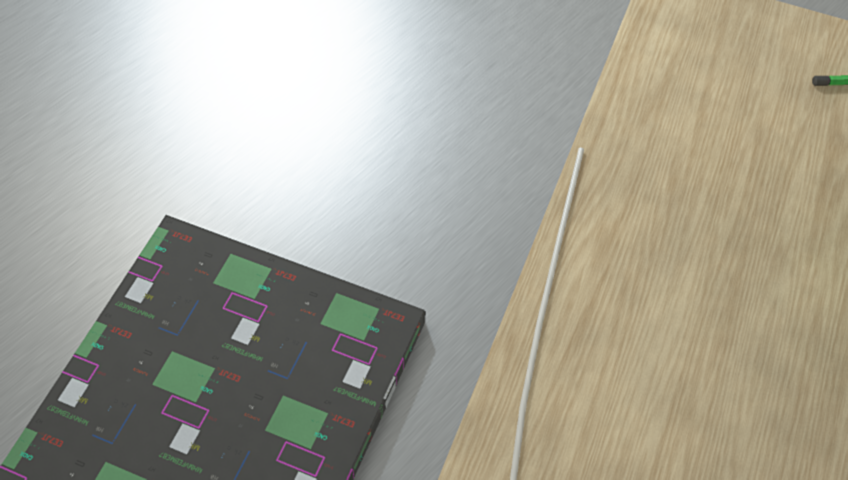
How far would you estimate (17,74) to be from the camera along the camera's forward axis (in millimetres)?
652

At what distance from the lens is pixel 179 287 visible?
552 millimetres

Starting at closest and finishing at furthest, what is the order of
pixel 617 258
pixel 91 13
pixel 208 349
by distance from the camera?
pixel 208 349
pixel 617 258
pixel 91 13

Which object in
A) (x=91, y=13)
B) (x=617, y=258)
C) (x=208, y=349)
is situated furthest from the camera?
(x=91, y=13)

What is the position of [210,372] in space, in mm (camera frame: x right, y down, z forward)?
(-114, 71, 525)

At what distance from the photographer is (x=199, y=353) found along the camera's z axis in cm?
53.1

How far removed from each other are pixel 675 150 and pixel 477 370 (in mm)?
200

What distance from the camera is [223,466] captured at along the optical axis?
1.635 feet

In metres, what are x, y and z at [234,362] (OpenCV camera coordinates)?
(-0.102, 0.066, 0.529)

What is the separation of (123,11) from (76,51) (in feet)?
0.149

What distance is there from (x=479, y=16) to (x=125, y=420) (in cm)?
36.2

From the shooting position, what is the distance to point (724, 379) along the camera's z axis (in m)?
0.541

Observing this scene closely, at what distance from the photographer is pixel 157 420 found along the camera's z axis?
1.676ft

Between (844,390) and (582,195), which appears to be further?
(582,195)

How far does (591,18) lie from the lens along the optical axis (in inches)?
27.02

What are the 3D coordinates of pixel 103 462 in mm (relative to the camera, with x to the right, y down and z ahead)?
(-163, 113, 499)

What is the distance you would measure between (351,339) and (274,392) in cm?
5.0

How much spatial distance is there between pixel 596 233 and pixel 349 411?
0.187 m

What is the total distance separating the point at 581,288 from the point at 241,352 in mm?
197

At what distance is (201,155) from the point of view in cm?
61.9

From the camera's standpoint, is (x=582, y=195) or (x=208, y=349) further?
(x=582, y=195)

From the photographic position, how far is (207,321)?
54.1 cm

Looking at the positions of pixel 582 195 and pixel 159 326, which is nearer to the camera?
pixel 159 326
